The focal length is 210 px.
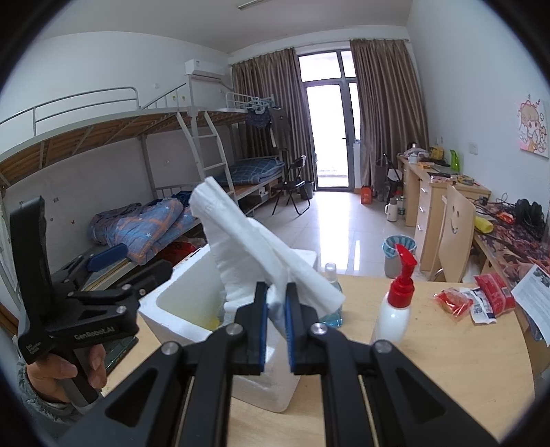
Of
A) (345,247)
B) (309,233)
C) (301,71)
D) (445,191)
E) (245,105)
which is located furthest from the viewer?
(301,71)

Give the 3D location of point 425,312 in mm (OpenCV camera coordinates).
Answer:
(291, 152, 311)

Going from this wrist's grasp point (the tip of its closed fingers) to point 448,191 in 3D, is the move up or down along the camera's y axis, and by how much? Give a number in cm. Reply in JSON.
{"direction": "up", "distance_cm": 24.2}

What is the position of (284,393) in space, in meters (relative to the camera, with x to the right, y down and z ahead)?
(0.009, 0.174, 0.182)

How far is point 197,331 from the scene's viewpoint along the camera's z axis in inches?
6.75

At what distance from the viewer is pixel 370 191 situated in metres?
2.849

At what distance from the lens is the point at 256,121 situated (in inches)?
101.00

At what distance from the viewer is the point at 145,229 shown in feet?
4.129

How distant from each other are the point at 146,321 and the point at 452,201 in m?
1.098

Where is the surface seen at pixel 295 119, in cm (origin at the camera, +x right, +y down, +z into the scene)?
(34.2, -195.7, 322.9)

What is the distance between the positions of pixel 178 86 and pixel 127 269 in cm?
173.8

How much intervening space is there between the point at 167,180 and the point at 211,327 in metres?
2.774

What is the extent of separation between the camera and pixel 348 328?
1.081 ft

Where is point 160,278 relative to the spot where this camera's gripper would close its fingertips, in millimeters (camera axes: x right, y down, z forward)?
(-95, 0, 21)

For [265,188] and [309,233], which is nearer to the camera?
[309,233]

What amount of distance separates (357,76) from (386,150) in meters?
1.299

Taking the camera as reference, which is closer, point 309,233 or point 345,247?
point 345,247

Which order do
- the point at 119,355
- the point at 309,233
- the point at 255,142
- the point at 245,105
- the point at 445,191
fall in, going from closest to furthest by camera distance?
1. the point at 119,355
2. the point at 445,191
3. the point at 309,233
4. the point at 245,105
5. the point at 255,142

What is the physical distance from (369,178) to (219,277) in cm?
338.0

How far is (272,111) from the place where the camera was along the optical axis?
2766mm

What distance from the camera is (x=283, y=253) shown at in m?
0.105

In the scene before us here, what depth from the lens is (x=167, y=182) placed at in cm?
257.3

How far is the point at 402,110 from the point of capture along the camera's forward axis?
7.842ft

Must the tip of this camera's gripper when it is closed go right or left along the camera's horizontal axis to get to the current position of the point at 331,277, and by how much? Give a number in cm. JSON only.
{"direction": "right", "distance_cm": 8.1}

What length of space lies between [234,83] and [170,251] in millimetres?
3428

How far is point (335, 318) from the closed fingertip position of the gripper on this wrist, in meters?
0.250

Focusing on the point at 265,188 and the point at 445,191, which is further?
the point at 265,188
